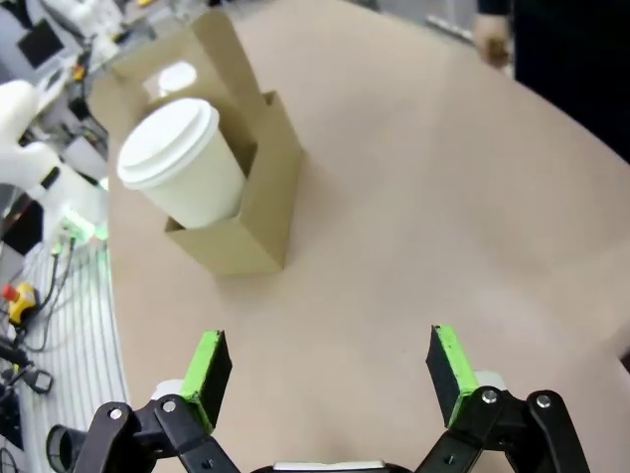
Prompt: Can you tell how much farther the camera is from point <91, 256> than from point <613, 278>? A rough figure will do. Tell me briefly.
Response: 476 millimeters more distance.

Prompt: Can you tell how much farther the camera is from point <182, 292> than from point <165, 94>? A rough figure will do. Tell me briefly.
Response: 89 millimeters more distance.

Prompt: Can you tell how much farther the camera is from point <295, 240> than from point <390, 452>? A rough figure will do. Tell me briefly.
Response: 136 millimeters more distance.

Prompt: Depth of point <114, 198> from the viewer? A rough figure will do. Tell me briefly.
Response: About 551 millimeters from the camera.

